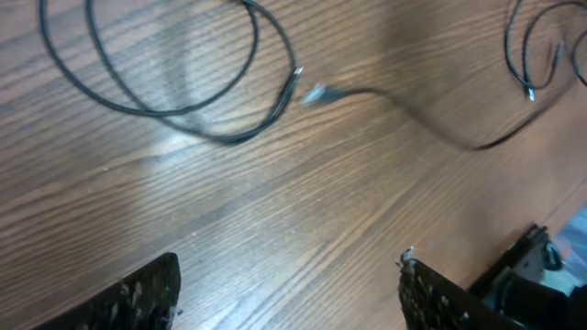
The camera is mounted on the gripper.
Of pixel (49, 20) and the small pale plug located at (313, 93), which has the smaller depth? Pixel (49, 20)
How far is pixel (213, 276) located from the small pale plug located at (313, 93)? About 201 millimeters
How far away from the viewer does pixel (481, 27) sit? About 420 millimeters
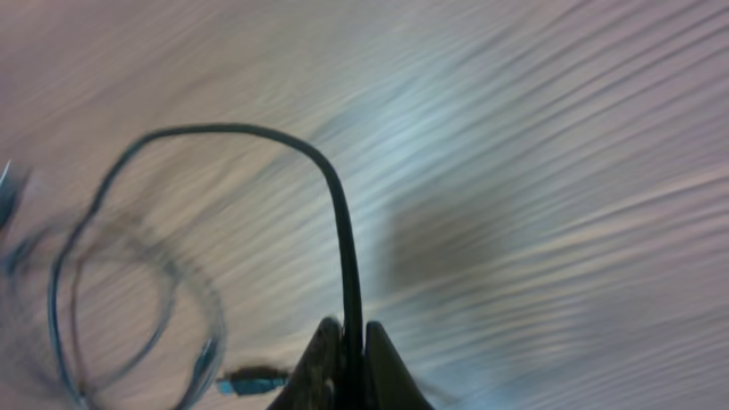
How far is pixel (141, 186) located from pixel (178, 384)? About 143 millimeters
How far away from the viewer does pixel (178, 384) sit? About 260 millimeters
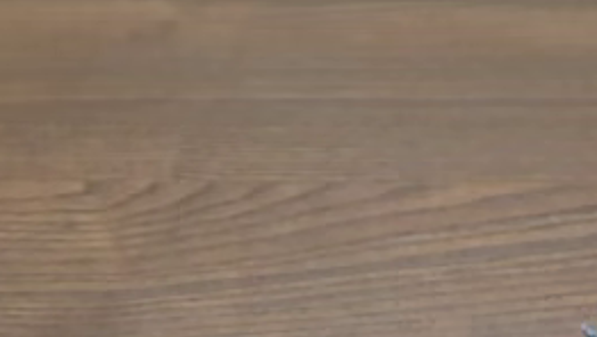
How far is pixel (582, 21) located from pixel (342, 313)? About 376 millimeters
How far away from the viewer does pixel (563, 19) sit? About 595 millimeters
